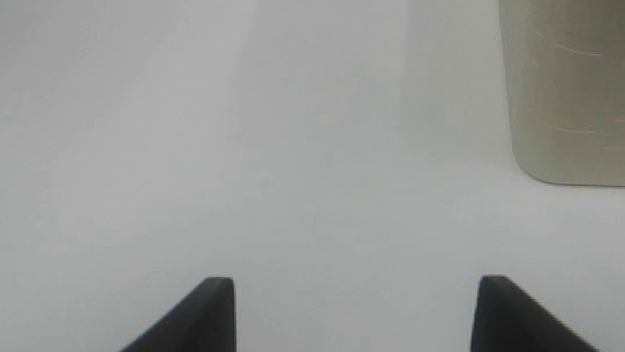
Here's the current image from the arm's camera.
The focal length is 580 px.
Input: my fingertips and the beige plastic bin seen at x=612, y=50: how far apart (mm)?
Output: roughly 265 mm
